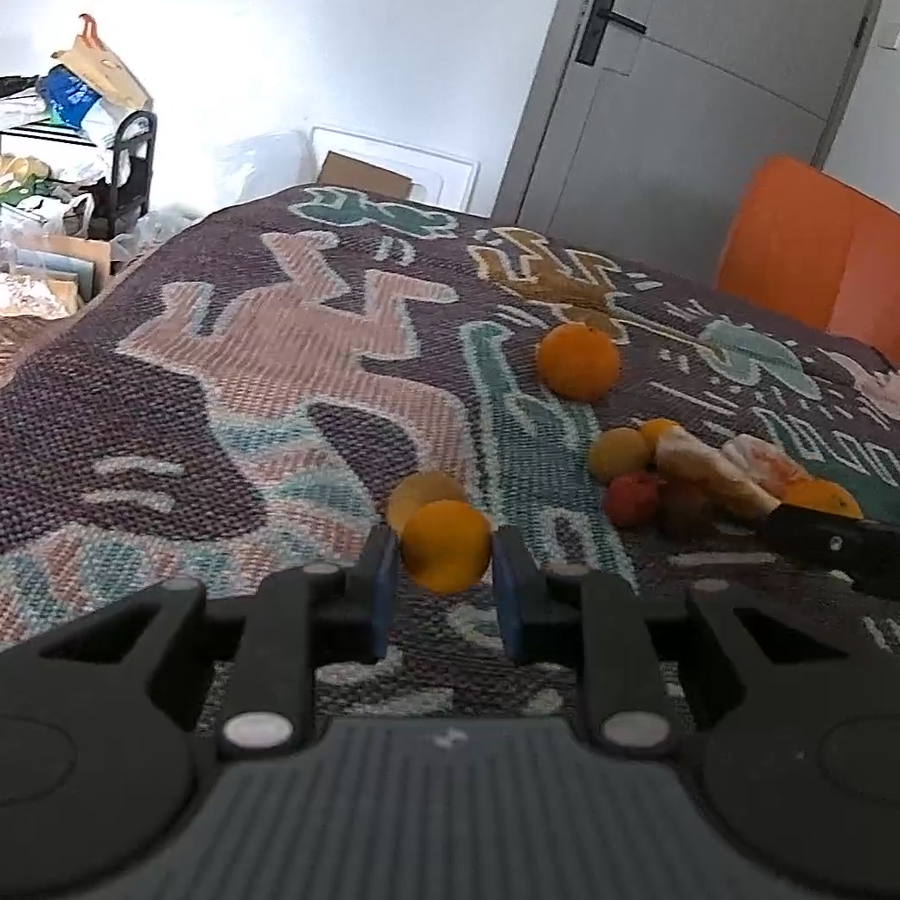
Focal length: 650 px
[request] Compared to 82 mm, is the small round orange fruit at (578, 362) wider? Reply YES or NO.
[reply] NO
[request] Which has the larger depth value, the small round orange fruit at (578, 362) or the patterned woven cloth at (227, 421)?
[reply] the small round orange fruit
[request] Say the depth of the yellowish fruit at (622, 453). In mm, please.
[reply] 269 mm
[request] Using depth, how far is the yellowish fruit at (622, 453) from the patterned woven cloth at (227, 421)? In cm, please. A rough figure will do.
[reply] 16 cm
